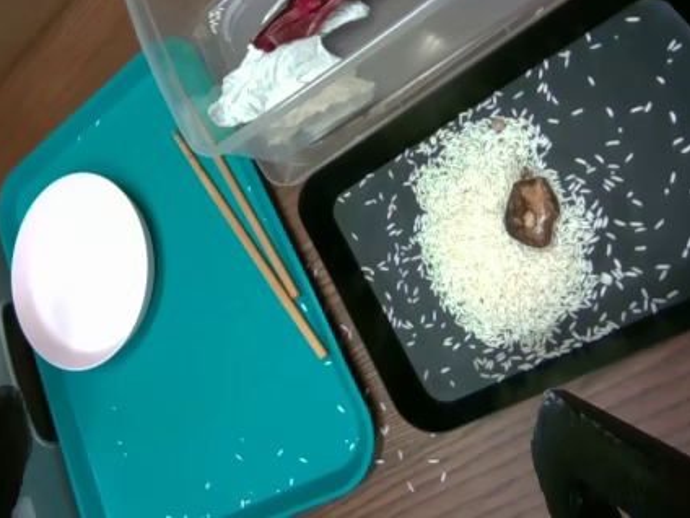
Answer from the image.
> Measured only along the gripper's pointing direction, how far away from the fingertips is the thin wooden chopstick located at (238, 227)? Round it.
approximately 32 cm
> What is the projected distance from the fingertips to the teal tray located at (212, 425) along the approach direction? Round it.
approximately 25 cm
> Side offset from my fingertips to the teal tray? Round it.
left 6 cm
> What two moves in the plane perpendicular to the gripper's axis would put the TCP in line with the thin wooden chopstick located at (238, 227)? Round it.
left 4 cm, down 11 cm
